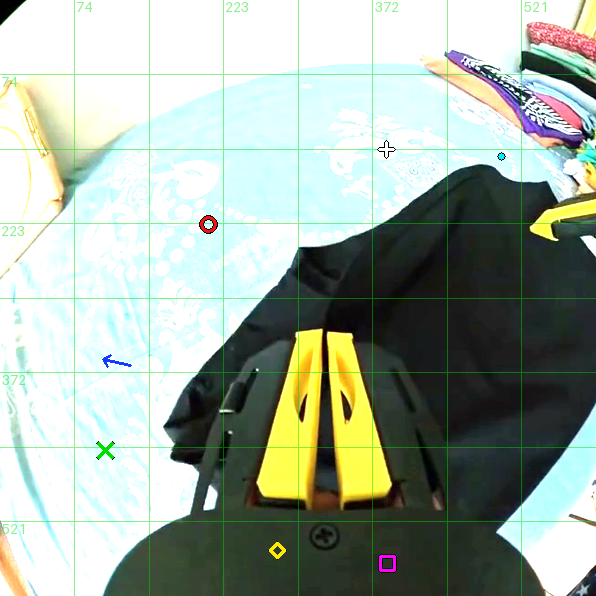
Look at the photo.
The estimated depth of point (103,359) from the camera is 354 millimeters.
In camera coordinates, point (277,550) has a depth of 36 millimeters.
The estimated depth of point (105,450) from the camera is 291 millimeters.
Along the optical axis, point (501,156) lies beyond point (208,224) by 69 millimeters.
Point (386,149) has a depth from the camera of 503 millimeters.
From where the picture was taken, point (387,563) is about 31 millimeters away.
